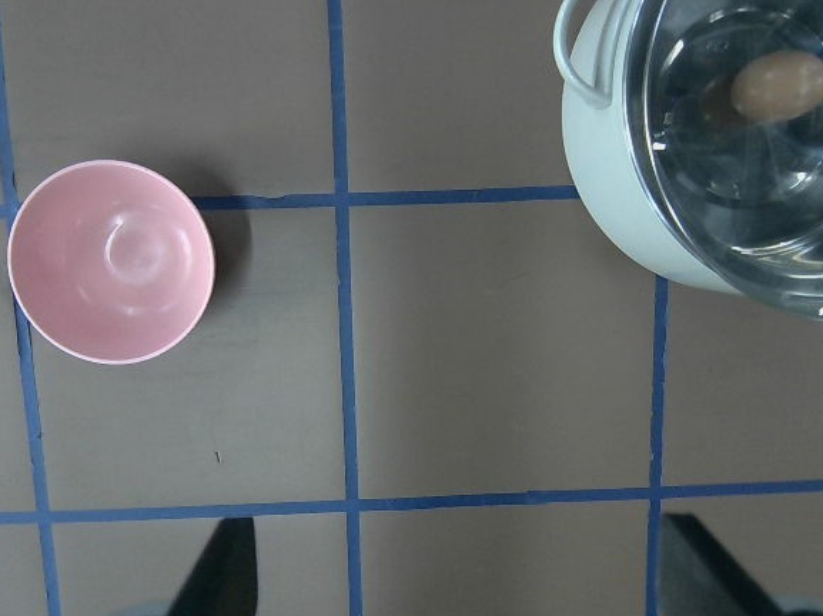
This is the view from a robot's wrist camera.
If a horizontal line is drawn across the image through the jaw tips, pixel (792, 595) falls below it.
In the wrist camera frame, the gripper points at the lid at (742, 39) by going up.
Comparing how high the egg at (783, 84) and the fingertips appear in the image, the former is higher.
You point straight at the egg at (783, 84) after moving 225 mm to the right and 161 mm up.
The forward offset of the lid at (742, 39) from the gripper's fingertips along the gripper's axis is 296 mm.
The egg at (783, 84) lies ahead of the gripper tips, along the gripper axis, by 266 mm.
